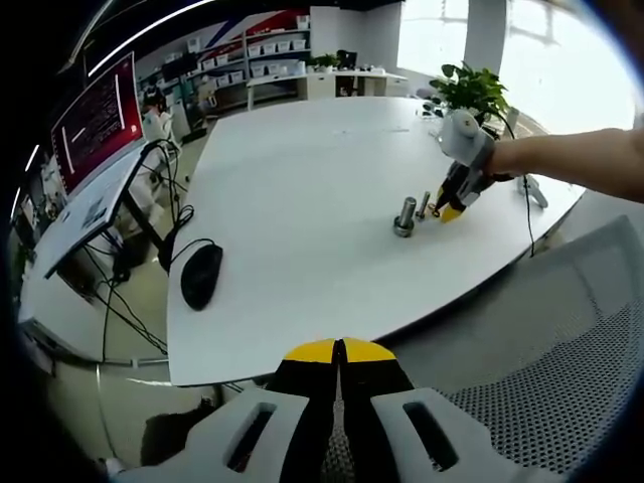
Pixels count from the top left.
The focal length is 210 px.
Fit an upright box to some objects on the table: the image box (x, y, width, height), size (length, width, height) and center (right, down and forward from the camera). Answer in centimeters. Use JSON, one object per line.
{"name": "black computer mouse", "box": [181, 244, 41, 67], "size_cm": [10.4, 6.0, 3.3], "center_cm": [-18.9, 5.4, 29.6]}
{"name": "large metal bolt", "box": [393, 196, 24, 41], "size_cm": [3.5, 2.5, 6.6], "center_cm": [13.5, -3.5, 32.6]}

